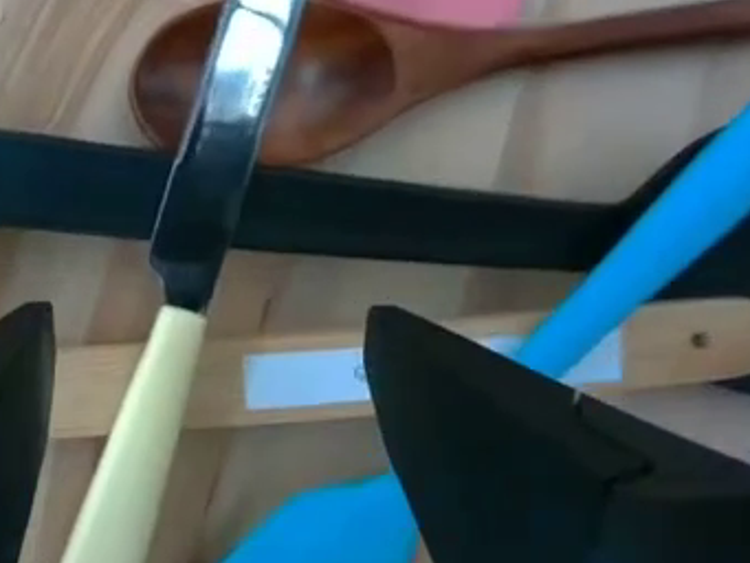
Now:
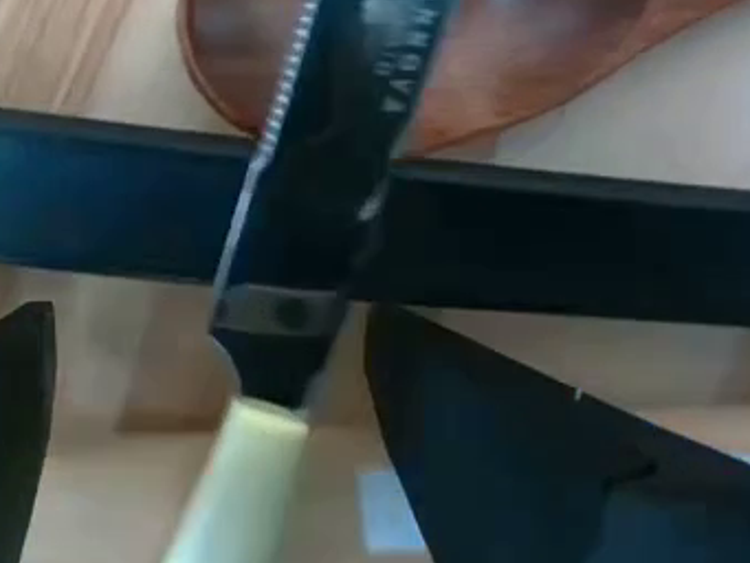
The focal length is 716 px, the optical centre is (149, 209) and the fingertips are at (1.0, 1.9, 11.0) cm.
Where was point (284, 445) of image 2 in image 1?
[192, 339]
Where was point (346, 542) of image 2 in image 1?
[231, 402]
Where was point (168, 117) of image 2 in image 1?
[119, 145]
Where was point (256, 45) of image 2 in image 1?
[175, 101]
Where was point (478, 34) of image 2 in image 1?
[293, 101]
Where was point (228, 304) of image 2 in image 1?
[161, 241]
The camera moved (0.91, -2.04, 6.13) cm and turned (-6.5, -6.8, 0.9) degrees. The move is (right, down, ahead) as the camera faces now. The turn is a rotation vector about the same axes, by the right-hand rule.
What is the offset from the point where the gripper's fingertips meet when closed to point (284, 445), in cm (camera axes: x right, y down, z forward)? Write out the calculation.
Match in image 1: (192, 339)
Lens distortion: small
Corrected for the turn = (192, 339) rotated by (6.5, 6.8, -0.9) degrees = (279, 256)
Disparity in y = 256 - 445 = -189 px
Pixels from centre = 256 - 209 = 47 px
Depth = (focal length * move down - pixels from centre * move ahead) / disparity = (716 * (-2.04) - 47 * 6.13) / (-189) = (-1460.64 - 288.11) / (-189) = -1748.75 / (-189) = 9.3 cm
Right of the camera = (x - centre x) * depth / focal length = (284 - 149) * 9.3 / 716 = 1.8 cm
Down from the camera = (y - centre y) * depth / focal length = (445 - 209) * 9.3 / 716 = 3.1 cm
Offset = (right, down, depth) - fingertips = (1.8, 3.1, 9.3) - (1.0, 1.9, 11.0) = (0.8, 1.2, -1.7) cm
Between the fingers? yes
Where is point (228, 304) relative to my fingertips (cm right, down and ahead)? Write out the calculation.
Match in image 1: (161, 241)
Lens distortion: small
Corrected for the turn = (161, 241) rotated by (6.5, 6.8, -0.9) degrees = (247, 159)
Disparity in y = 159 - 304 = -145 px
Pixels from centre = 159 - 209 = -50 px
Depth = (focal length * move down - pixels from centre * move ahead) / disparity = (716 * (-2.04) - (-50) * 6.13) / (-145) = (-1460.64 - (-306.5)) / (-145) = -1154.14 / (-145) = 8.0 cm
Right of the camera = (x - centre x) * depth / focal length = (228 - 149) * 8.0 / 716 = 0.9 cm
Down from the camera = (y - centre y) * depth / focal length = (304 - 209) * 8.0 / 716 = 1.1 cm
Offset = (right, down, depth) - fingertips = (0.9, 1.1, 8.0) - (1.0, 1.9, 11.0) = (-0.1, -0.8, -3.0) cm
Between the fingers? no
